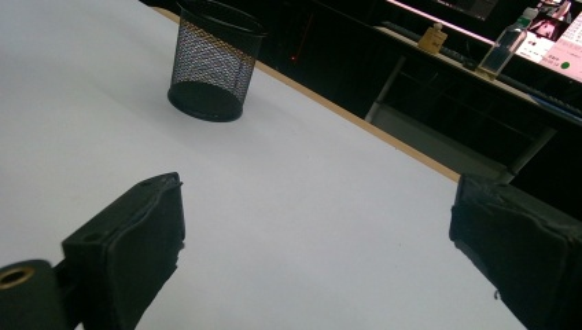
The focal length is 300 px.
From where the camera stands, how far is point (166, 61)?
0.399 meters

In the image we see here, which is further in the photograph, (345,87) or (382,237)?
(345,87)

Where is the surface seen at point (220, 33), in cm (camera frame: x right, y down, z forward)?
(-6.2, -11.6, 26.5)

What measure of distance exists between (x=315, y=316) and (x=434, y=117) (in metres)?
1.662

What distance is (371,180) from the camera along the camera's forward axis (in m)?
0.332

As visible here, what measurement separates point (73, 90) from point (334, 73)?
1.610 metres

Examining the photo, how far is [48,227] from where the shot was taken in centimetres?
16.2

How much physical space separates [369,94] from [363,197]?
148.8 centimetres

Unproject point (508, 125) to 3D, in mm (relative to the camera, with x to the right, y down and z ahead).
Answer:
(1077, -191, 1463)

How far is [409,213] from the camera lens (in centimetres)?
30.4

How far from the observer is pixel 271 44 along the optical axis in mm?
1662

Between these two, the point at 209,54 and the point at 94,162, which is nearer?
the point at 94,162

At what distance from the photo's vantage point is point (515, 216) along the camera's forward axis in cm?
6.5

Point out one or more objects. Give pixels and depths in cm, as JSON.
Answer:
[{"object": "cup", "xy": [209, 62], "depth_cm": 27.9}]

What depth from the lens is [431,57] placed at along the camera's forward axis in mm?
1050

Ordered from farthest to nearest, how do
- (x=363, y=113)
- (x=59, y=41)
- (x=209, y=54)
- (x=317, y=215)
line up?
(x=363, y=113) > (x=59, y=41) > (x=209, y=54) > (x=317, y=215)

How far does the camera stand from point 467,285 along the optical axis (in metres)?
0.245

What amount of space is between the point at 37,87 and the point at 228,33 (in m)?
0.170
